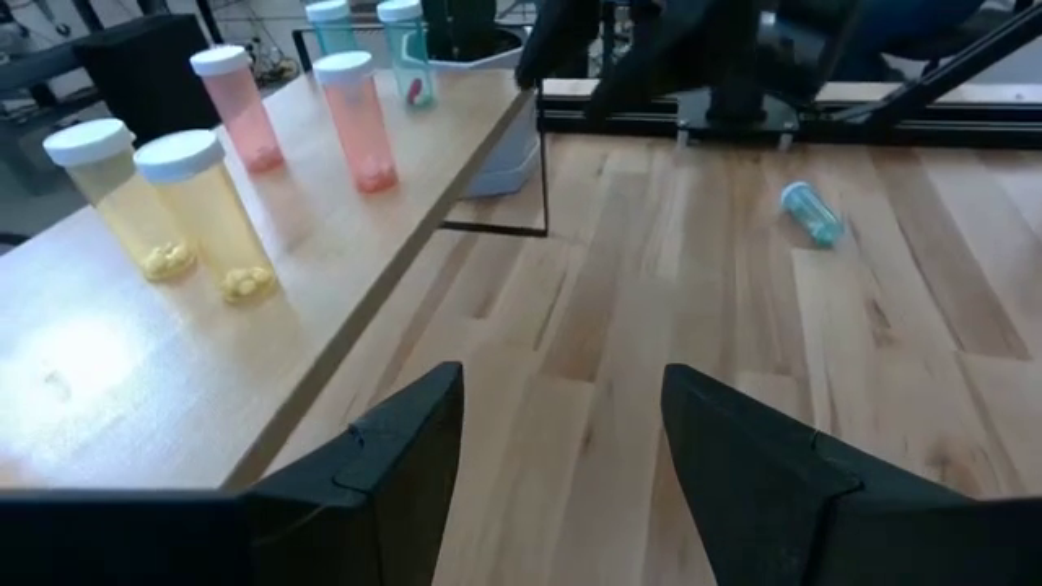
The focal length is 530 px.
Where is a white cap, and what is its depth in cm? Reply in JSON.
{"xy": [179, 155], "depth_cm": 17.0}
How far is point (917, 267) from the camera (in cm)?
39.9
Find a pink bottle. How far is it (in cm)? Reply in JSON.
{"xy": [222, 62], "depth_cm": 26.0}
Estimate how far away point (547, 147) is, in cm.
61.5
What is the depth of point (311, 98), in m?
0.383
